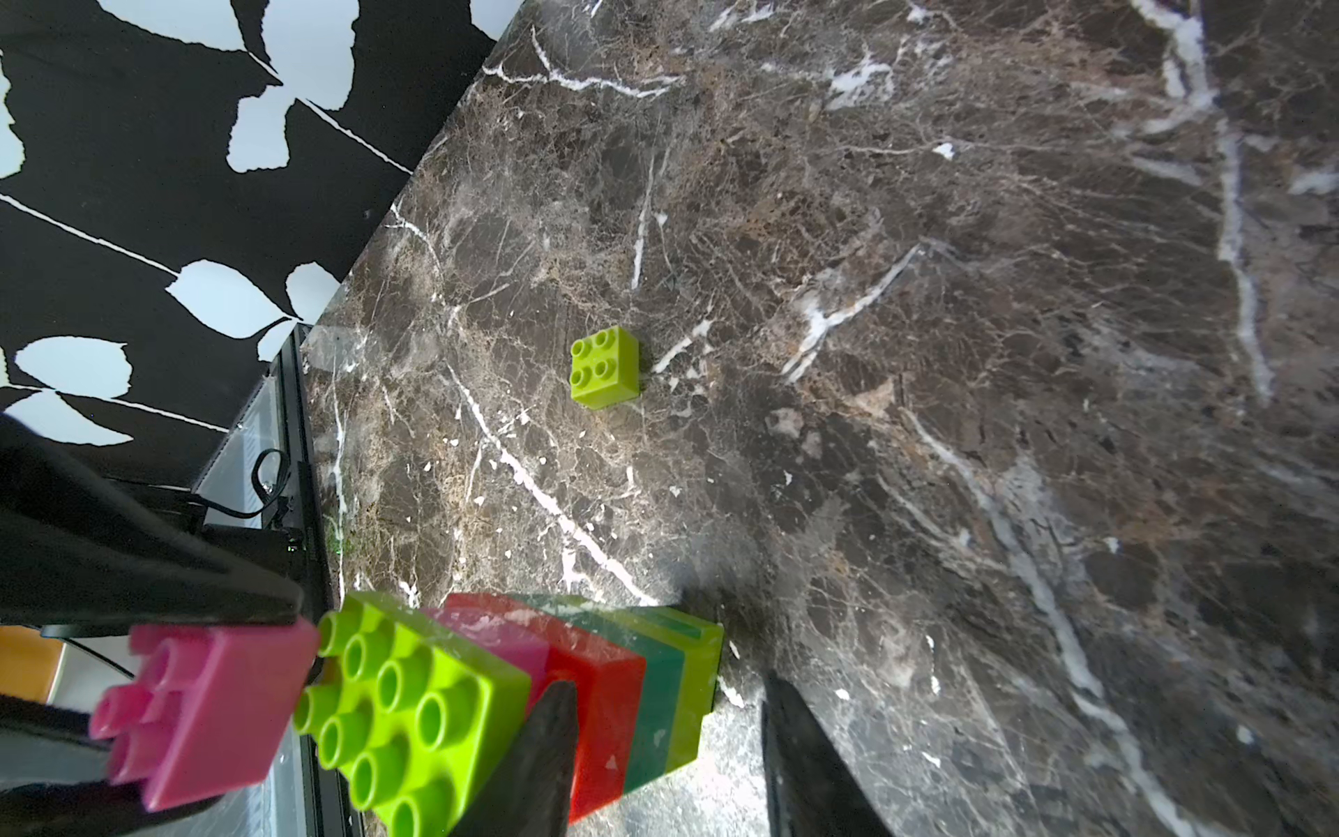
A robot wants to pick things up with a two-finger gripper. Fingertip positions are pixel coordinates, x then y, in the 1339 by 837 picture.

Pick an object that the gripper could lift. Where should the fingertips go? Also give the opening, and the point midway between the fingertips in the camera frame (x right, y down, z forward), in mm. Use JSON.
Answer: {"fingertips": [[602, 317], [633, 431]], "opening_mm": 73, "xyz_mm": [-26, -30, 254]}

